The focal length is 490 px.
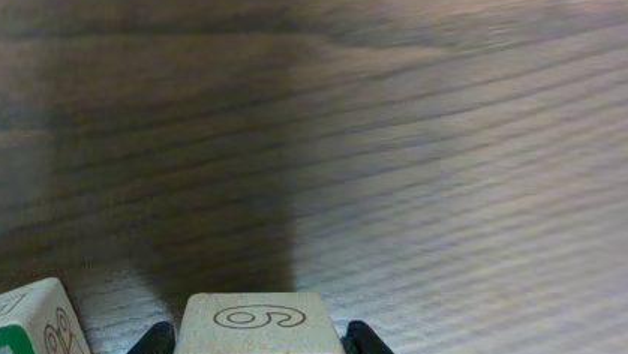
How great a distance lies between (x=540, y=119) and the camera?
141mm

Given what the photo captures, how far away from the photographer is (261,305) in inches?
3.96

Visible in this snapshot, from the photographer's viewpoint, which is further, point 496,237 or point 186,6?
point 496,237

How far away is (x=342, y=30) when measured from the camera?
0.124m

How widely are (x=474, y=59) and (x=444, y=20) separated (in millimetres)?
13

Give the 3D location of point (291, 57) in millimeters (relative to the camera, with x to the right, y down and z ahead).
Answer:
(-6, -29, 120)

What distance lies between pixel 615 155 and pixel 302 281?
0.097 metres

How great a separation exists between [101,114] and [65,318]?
4.7cm

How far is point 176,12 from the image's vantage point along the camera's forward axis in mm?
112

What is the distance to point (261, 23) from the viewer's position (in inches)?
4.63

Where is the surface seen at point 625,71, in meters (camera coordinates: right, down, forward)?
(0.087, -0.030, 0.148)

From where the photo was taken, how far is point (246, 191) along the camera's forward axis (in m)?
0.119

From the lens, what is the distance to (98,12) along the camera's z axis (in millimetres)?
106

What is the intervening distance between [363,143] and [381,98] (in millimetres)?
12

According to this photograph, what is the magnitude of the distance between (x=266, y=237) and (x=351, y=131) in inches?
1.36

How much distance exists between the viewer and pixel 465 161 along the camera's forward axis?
0.136 metres

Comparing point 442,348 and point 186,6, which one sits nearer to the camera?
point 186,6

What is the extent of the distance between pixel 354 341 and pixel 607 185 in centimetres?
10.3

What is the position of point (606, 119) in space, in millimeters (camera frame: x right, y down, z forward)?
(81, -16, 147)

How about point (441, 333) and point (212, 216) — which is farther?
point (441, 333)

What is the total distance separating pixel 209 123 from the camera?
0.116 m
